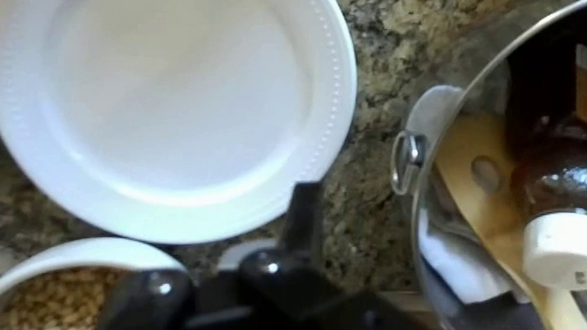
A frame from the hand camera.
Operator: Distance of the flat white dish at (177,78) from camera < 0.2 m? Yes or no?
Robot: no
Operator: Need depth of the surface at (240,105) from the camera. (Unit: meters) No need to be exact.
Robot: 0.35 m
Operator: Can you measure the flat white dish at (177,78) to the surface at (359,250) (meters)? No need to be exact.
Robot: 0.16 m
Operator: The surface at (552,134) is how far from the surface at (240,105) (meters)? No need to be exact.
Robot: 0.17 m
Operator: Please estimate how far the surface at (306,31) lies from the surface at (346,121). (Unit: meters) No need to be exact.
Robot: 0.06 m
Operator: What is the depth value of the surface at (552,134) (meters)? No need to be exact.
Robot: 0.28 m
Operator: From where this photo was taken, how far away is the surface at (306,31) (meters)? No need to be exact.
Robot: 0.33 m
